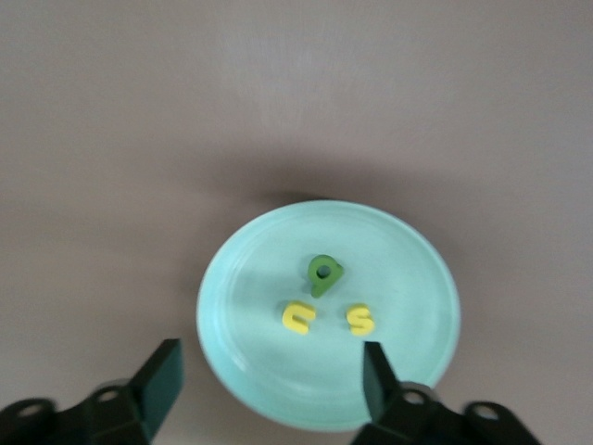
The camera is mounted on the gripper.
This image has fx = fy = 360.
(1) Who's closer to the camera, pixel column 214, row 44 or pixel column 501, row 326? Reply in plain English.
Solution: Pixel column 214, row 44.
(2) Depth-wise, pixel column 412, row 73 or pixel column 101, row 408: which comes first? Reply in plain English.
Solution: Pixel column 101, row 408 is closer.
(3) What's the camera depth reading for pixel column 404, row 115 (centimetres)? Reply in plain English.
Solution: It's 25.0 cm away.
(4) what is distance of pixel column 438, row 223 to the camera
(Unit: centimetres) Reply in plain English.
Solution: Roughly 27.0 cm from the viewpoint.
